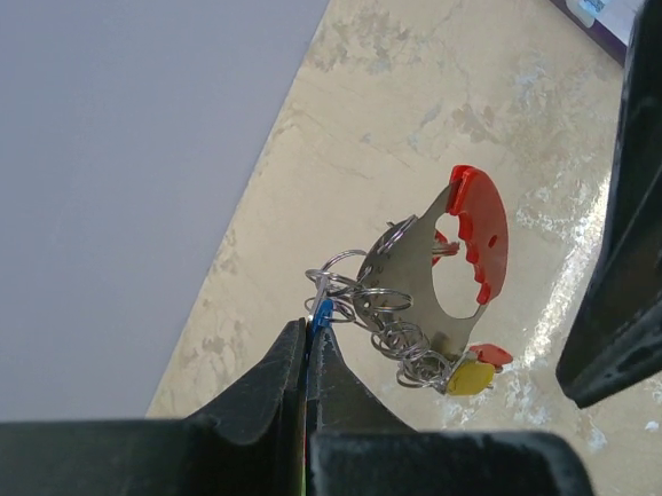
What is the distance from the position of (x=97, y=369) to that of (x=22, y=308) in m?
0.150

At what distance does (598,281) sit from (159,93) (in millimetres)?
593

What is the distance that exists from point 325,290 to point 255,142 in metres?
0.606

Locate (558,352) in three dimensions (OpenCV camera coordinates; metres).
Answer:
(0.226, 0.103, 0.436)

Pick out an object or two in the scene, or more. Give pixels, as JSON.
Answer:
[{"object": "keys", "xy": [469, 377]}]

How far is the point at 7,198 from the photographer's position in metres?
0.486

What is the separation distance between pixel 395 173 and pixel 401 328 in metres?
0.432

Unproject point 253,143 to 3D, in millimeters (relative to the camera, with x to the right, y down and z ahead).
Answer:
(-122, -164, 709)

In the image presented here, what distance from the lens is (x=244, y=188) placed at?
2.379 feet

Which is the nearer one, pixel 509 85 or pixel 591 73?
pixel 591 73

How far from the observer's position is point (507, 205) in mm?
496

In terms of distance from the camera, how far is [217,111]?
2.110 feet

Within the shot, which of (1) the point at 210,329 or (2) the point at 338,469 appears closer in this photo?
(2) the point at 338,469

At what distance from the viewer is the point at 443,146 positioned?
0.555 meters

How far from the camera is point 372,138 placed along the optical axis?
614mm

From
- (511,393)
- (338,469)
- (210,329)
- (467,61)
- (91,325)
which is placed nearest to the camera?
(338,469)

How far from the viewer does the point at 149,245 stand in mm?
635

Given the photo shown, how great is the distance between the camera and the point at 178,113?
23.65 inches
